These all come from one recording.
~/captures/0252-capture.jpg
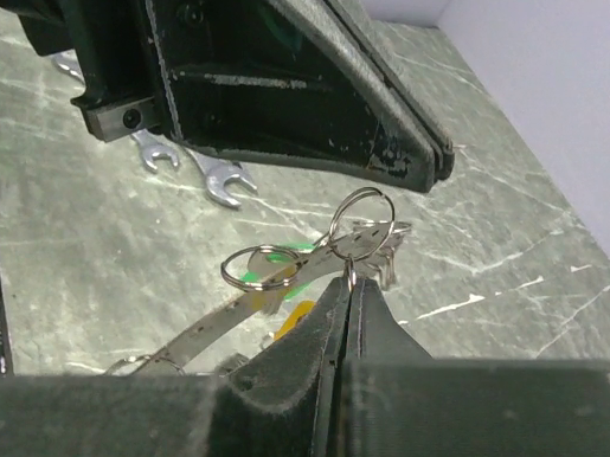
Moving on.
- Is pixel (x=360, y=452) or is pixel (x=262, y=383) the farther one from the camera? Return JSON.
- {"answer": "pixel (x=262, y=383)"}
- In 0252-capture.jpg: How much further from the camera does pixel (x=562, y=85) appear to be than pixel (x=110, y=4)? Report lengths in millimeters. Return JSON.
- {"answer_mm": 574}
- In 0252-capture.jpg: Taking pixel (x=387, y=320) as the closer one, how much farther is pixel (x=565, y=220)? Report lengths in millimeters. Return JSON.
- {"answer_mm": 593}
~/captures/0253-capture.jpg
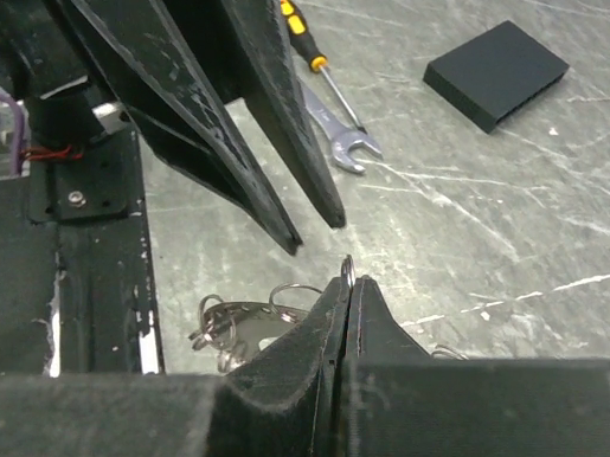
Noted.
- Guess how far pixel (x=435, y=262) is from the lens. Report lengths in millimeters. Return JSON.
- {"answer_mm": 444}
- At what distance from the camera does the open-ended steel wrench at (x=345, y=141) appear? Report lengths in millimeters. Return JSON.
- {"answer_mm": 501}
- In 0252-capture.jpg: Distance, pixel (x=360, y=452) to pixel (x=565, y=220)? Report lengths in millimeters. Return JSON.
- {"answer_mm": 766}
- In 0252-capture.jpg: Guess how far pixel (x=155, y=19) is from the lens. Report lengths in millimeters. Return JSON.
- {"answer_mm": 143}
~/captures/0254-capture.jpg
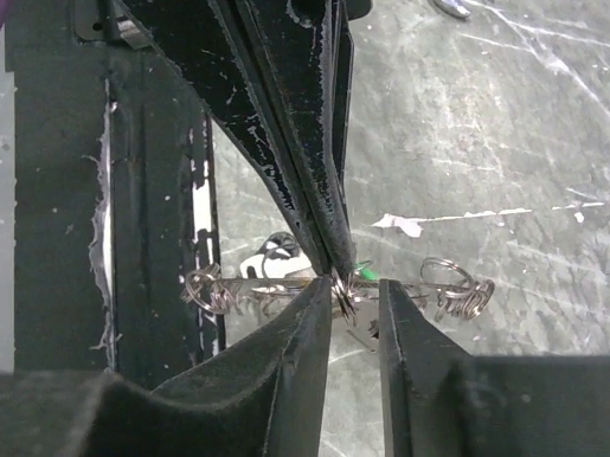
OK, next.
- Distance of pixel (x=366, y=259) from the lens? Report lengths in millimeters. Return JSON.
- {"answer_mm": 343}
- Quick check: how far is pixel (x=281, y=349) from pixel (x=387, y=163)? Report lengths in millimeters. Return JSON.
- {"answer_mm": 278}
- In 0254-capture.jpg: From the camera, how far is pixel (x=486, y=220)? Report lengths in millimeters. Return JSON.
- {"answer_mm": 349}
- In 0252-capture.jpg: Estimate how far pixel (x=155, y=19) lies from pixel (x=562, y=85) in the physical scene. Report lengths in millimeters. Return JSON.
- {"answer_mm": 741}
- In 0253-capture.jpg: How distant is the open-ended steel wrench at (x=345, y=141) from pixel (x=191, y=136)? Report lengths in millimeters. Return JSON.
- {"answer_mm": 339}
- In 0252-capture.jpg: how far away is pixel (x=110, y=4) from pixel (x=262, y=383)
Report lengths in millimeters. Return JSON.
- {"answer_mm": 125}
